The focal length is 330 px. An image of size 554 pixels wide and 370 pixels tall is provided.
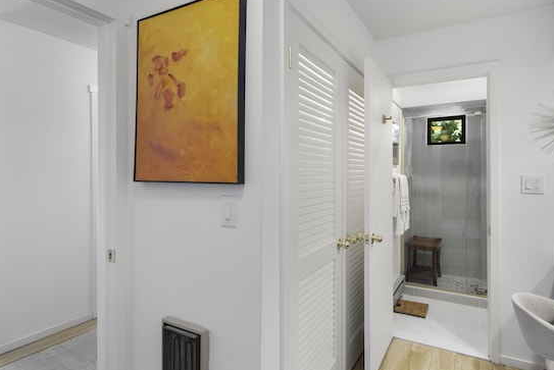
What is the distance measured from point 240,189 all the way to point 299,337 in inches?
30.8

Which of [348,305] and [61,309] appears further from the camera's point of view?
[61,309]

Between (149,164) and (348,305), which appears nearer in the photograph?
(149,164)

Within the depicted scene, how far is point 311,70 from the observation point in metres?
1.63

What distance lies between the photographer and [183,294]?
1404 mm

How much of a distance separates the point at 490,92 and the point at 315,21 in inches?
56.9

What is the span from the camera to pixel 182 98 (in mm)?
1382

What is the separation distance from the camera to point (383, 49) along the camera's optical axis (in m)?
2.70

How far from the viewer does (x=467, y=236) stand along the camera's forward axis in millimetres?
3657

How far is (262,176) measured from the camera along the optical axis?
1188 millimetres

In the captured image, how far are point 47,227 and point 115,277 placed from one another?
1649 millimetres

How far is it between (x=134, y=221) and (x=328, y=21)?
1.45 metres

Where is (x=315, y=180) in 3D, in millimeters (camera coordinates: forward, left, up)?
(1663, -197, 19)

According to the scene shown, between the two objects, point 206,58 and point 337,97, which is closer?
point 206,58

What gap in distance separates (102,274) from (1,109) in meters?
1.79

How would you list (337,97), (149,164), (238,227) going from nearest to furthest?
(238,227) < (149,164) < (337,97)

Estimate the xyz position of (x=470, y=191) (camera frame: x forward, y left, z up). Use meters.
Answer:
(3.62, -2.18, -0.07)

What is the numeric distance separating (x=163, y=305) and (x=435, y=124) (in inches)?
139

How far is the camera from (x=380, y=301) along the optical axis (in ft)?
7.00

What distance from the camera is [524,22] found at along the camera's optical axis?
2178 mm

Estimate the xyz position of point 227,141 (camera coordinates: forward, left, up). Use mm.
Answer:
(1237, 183, 161)

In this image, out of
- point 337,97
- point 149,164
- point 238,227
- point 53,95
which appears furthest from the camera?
point 53,95

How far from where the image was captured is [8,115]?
98.7 inches
